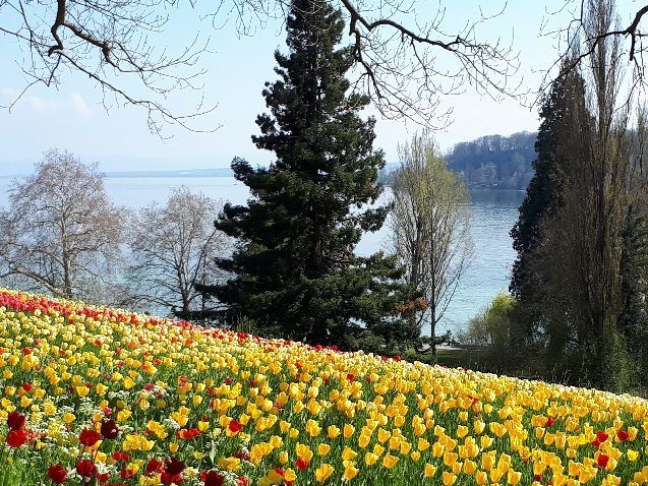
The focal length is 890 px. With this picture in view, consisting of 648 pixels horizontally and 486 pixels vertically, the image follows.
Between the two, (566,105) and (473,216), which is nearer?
(566,105)

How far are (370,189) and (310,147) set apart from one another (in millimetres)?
1970

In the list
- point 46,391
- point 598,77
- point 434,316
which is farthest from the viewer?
point 434,316

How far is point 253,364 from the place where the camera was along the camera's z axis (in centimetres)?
681

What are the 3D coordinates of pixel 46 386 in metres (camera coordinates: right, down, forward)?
(-1.80, 0.94, 5.69)

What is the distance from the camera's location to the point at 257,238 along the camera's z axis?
2261cm

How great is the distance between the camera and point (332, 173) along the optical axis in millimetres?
22533

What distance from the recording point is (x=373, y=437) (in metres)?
5.04

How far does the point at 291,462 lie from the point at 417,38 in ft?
12.0

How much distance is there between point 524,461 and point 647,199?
2234 cm

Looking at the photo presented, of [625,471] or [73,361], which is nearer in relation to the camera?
[625,471]

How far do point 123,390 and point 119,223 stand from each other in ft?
105

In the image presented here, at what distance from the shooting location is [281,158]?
22878 mm

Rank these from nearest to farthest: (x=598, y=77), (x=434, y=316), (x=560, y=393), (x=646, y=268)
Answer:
(x=560, y=393) < (x=598, y=77) < (x=646, y=268) < (x=434, y=316)

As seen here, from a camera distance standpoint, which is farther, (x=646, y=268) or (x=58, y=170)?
(x=58, y=170)

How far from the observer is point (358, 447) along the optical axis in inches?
191

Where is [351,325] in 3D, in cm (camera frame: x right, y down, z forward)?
(72, 219, 2317)

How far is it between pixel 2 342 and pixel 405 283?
18.3 meters

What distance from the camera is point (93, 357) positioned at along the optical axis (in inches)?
263

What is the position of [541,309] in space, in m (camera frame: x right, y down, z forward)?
(6.80, 2.10, 27.61)

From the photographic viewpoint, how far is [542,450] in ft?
15.5

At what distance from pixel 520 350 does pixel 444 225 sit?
625 centimetres

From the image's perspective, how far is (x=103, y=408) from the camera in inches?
191
